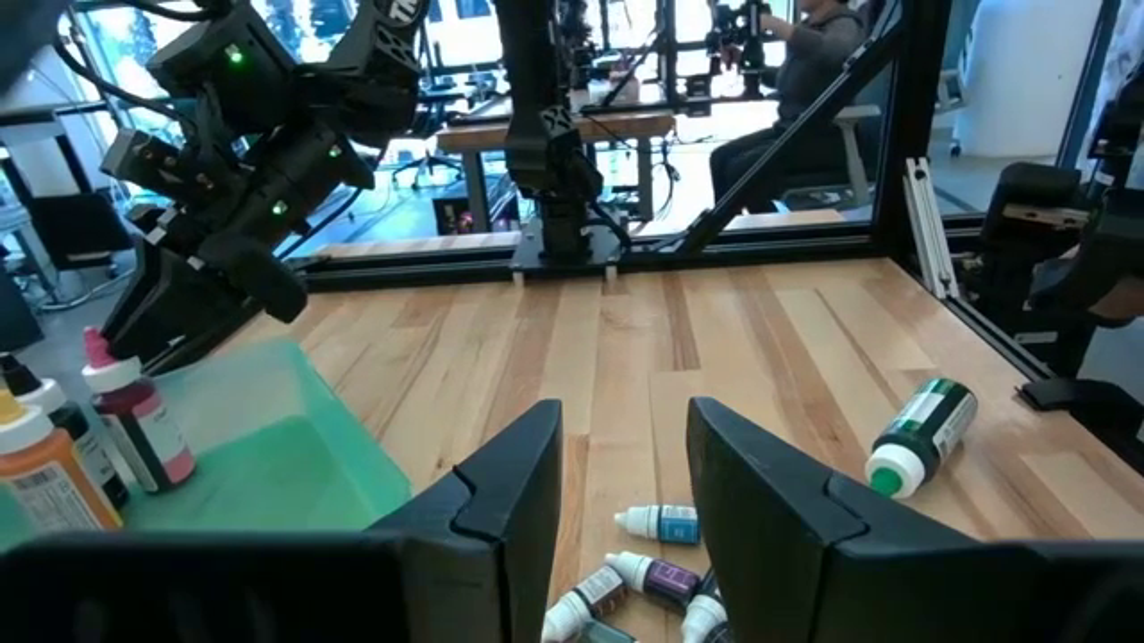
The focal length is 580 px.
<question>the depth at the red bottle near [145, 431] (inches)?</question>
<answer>14.7 in</answer>
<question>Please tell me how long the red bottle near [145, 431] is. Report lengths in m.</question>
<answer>0.116 m</answer>
